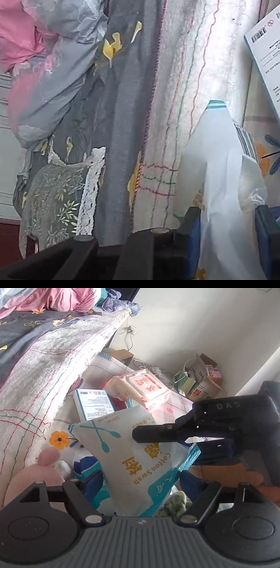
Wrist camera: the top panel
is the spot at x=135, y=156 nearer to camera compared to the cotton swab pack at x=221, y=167 No.
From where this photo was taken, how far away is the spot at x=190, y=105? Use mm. Approx. 279 millimeters.
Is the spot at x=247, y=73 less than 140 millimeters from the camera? No.
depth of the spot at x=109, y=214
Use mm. Approx. 397 millimeters.
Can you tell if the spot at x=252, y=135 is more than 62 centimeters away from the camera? No.
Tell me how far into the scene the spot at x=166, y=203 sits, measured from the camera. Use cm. Approx. 28.4 centimeters.
